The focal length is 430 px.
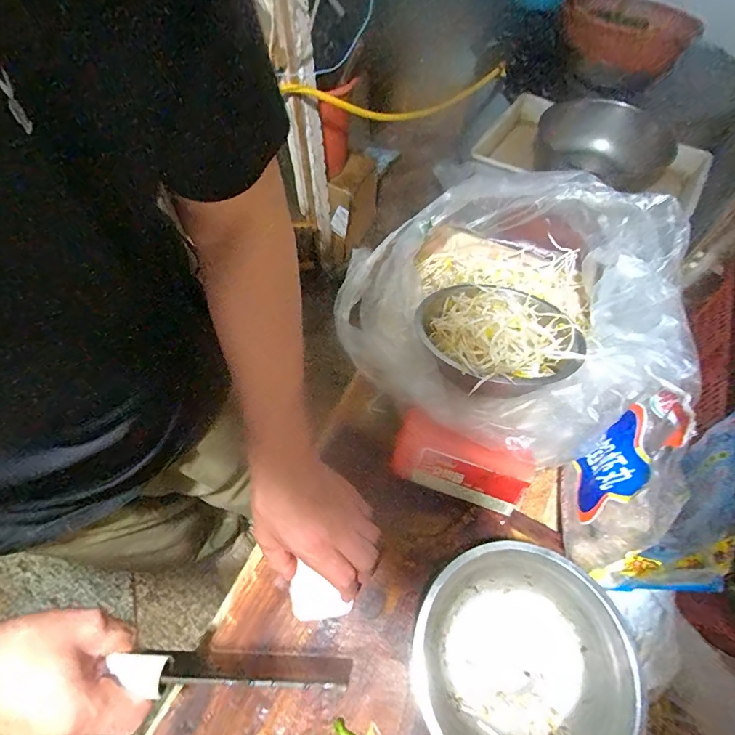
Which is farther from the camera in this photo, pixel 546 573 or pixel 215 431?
pixel 215 431

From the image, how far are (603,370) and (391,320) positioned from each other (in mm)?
238

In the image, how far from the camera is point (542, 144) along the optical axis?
1165 millimetres

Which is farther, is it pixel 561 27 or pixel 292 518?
pixel 561 27

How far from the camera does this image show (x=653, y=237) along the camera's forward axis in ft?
1.872

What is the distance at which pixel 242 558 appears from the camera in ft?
3.565

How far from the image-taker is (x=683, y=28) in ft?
3.292

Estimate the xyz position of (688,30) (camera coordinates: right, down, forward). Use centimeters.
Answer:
(76.9, -80.7, 102.3)

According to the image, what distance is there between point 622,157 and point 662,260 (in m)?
0.820

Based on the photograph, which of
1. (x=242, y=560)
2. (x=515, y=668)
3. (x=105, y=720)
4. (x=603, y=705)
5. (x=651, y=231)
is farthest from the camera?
(x=242, y=560)

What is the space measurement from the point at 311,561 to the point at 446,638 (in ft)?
0.508

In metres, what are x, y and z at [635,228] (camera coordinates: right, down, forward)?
(0.367, -0.190, 0.584)

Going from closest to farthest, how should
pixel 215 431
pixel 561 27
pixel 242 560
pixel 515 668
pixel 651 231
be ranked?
pixel 515 668
pixel 215 431
pixel 651 231
pixel 242 560
pixel 561 27

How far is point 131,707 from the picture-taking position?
0.303 metres

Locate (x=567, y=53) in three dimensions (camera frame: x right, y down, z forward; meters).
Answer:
(0.582, -0.914, 1.242)

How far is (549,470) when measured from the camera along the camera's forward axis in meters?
0.525

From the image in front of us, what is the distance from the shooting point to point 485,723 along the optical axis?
0.379m

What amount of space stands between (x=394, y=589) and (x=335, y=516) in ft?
0.396

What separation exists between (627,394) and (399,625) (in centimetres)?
33.4

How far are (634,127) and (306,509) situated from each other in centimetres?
128.5

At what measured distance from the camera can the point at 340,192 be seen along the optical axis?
1.391m

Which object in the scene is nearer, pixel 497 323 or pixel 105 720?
pixel 105 720

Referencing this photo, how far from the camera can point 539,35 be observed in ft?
4.365
